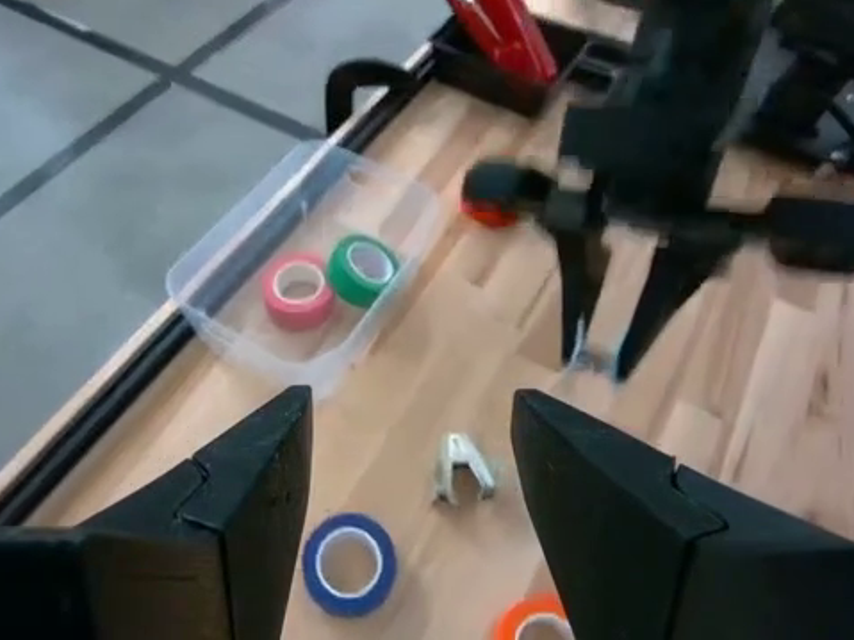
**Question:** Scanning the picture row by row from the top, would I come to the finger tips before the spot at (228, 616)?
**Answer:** yes

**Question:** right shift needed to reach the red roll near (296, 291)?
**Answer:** no

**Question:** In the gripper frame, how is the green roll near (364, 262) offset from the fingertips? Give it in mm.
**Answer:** left by 10mm, then down by 62mm, then forward by 376mm

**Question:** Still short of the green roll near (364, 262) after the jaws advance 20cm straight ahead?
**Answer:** yes

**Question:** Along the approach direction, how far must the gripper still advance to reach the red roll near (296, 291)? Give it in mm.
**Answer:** 380mm

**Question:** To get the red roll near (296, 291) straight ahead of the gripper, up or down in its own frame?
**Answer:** down

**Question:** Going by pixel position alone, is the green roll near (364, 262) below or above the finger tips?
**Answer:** above

